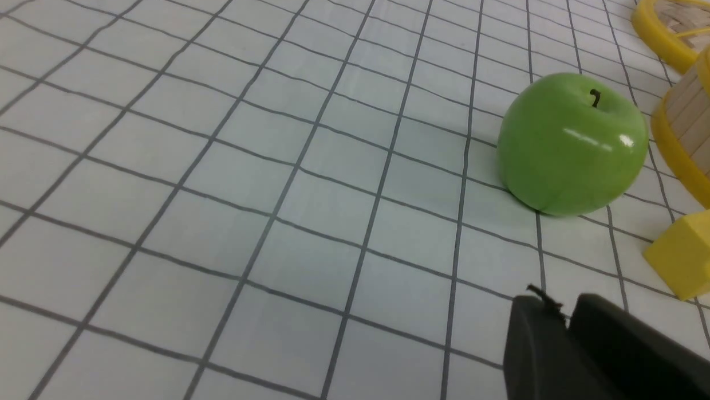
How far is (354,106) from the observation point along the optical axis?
34.0 centimetres

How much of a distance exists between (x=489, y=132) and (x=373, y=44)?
11.5 centimetres

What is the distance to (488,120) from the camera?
0.372 metres

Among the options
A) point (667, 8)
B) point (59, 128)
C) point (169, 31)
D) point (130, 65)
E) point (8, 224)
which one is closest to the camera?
point (8, 224)

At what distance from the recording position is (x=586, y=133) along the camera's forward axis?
27.3cm

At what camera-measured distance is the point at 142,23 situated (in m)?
0.342

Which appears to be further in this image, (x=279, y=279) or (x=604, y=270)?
(x=604, y=270)

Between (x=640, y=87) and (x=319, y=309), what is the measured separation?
397 mm

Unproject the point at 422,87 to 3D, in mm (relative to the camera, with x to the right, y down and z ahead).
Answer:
(49, -82, 377)

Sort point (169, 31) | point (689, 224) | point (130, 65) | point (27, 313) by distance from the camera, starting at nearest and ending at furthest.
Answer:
1. point (27, 313)
2. point (689, 224)
3. point (130, 65)
4. point (169, 31)

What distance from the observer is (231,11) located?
14.90 inches

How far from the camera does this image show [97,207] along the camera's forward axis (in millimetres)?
240

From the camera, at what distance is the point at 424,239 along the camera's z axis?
27.7 centimetres

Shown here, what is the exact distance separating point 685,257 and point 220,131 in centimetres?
27.1

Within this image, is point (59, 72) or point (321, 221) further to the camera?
point (59, 72)

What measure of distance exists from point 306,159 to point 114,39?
0.479 feet

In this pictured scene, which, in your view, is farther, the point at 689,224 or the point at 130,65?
the point at 130,65

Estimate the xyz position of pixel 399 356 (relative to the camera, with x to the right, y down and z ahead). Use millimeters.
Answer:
(19, 69, 226)

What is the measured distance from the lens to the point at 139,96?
295 mm

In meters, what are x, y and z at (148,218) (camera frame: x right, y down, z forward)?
(-0.096, 0.009, 0.242)

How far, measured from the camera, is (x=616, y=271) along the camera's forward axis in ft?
0.982

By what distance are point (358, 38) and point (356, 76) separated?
51 millimetres

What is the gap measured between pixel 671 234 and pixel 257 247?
234 millimetres
